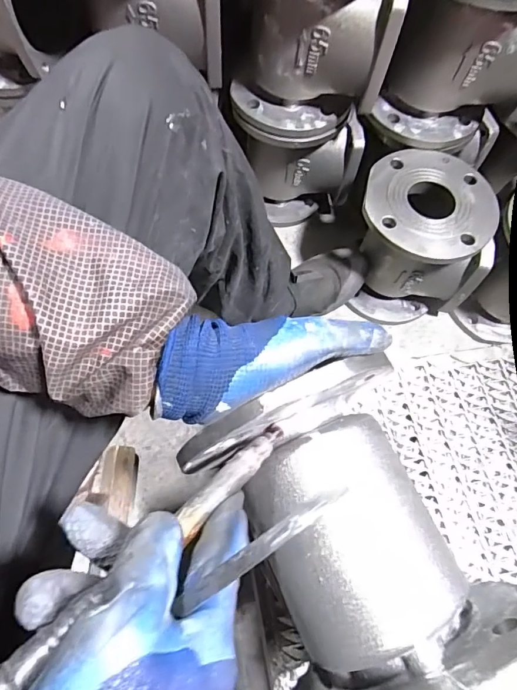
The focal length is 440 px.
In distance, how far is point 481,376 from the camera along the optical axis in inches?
19.29

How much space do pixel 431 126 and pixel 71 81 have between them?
0.508 meters

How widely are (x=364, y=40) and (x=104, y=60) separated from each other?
35.5 cm

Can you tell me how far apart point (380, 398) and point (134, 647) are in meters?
0.369

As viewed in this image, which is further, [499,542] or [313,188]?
[313,188]

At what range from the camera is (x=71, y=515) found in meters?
0.221

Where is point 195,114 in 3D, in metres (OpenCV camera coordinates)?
(-0.043, -0.158, 0.303)

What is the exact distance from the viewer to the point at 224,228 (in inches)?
14.77

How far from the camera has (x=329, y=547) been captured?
26.9 centimetres

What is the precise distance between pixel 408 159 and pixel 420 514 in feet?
1.626

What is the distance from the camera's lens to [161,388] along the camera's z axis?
24.7cm

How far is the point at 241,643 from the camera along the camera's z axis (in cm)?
55.3

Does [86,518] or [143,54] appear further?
[143,54]

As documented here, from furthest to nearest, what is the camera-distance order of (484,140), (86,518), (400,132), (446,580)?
1. (484,140)
2. (400,132)
3. (446,580)
4. (86,518)

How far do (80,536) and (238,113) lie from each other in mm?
576

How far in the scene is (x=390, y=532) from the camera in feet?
0.907

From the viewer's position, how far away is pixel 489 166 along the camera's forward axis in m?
0.717

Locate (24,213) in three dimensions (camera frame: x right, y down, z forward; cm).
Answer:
(-12.9, -7.3, 24.3)

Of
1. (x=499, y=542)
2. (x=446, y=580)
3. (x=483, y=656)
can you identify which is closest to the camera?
(x=483, y=656)

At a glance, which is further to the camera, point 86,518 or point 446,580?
point 446,580

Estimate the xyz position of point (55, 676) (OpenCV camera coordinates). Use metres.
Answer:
(-0.068, 0.111, 0.148)

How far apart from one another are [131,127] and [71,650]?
0.887 ft

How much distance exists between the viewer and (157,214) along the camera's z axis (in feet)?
1.017
